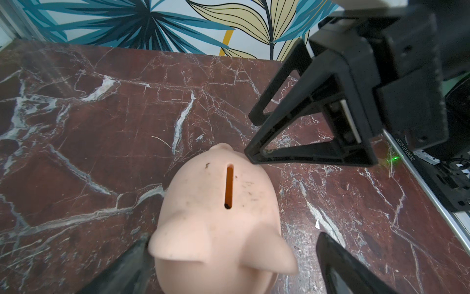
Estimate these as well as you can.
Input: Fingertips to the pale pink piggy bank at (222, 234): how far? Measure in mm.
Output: 7 millimetres
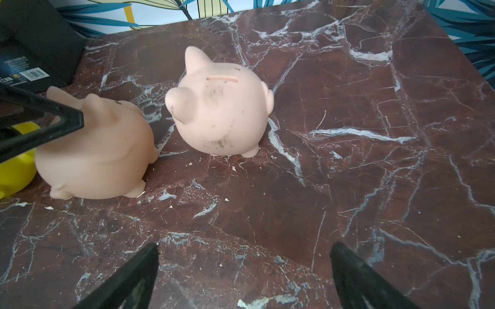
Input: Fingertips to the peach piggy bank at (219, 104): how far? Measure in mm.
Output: 122 millimetres
